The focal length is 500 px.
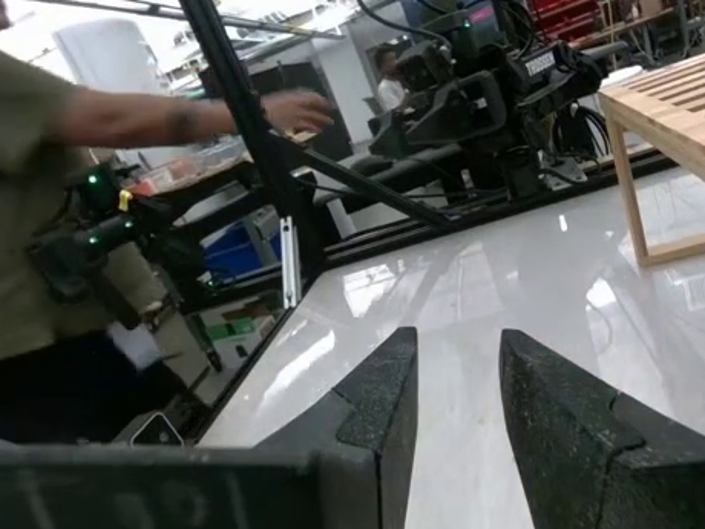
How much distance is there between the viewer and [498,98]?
55.5 centimetres

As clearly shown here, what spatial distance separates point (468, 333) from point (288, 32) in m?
4.654

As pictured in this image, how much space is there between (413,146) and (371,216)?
353 millimetres

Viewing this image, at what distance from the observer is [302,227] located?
0.871 meters

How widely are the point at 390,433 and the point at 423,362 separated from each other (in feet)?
1.335

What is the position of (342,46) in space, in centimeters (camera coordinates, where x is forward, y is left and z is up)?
(471.8, 8.3, 204.9)

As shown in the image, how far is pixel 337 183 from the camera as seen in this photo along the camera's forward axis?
930 mm

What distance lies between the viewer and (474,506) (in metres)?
0.284

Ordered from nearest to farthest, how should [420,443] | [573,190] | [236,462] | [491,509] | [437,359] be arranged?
1. [236,462]
2. [491,509]
3. [420,443]
4. [437,359]
5. [573,190]

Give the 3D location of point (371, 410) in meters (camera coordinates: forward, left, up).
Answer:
(0.069, -0.003, -0.020)

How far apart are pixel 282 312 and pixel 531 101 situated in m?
0.456

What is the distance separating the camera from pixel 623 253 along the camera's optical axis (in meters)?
0.486

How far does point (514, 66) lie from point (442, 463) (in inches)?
19.83

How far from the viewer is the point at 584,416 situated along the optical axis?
0.207ft

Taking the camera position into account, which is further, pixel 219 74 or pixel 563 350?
pixel 219 74

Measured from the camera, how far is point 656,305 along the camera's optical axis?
37.7 cm

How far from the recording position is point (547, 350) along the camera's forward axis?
0.086m

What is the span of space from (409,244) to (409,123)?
259mm

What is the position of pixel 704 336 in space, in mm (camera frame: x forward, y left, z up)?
(323, -249, -51)

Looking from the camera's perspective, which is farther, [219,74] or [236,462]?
[219,74]

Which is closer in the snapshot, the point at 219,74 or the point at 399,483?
the point at 399,483

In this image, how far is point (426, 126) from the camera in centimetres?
56.9

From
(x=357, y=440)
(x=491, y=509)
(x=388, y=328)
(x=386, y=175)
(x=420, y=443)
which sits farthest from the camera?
(x=386, y=175)
